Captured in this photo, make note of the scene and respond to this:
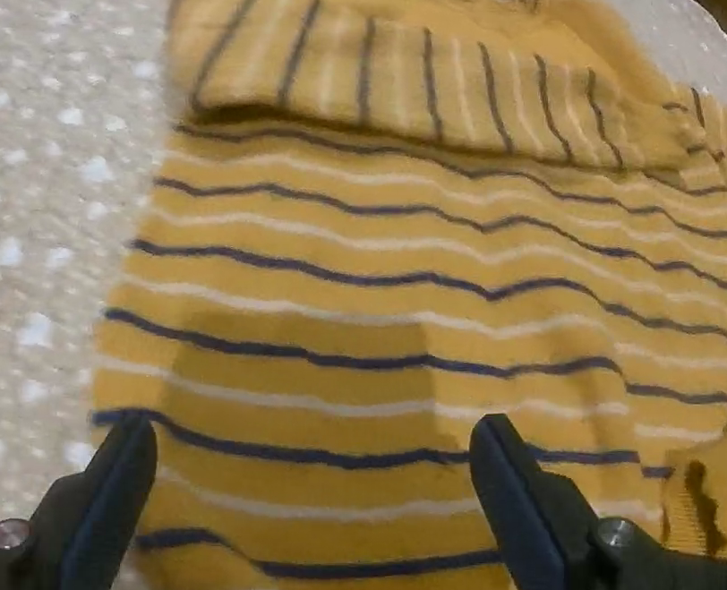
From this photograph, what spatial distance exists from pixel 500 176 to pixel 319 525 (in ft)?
0.657

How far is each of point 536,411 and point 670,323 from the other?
4.19 inches

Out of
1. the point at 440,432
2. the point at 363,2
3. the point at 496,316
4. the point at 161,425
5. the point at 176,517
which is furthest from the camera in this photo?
the point at 363,2

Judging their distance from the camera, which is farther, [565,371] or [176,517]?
[565,371]

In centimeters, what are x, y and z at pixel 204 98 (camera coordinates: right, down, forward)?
(-7.6, -9.6, 24.8)

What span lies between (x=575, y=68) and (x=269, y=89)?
210 millimetres

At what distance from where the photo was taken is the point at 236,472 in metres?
0.170

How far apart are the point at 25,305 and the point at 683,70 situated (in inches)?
23.81

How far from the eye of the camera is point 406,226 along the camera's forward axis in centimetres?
25.0

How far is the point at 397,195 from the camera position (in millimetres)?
260

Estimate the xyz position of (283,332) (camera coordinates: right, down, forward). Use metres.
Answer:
(-0.030, 0.014, 0.206)

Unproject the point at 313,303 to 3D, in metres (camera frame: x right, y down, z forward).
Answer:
(-0.020, 0.003, 0.218)

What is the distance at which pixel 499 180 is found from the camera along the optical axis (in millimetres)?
282

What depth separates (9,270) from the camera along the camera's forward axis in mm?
200

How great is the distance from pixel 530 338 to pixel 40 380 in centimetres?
19.6

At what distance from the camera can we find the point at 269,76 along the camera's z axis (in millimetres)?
263

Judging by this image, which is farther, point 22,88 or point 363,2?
point 363,2

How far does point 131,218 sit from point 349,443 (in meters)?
0.139

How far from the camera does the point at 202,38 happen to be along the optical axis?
0.888 ft

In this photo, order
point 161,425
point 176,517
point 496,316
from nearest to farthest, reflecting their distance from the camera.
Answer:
point 176,517, point 161,425, point 496,316

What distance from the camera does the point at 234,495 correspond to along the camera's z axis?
16.5 cm

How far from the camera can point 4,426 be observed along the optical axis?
6.30 inches

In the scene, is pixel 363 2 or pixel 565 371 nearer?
pixel 565 371
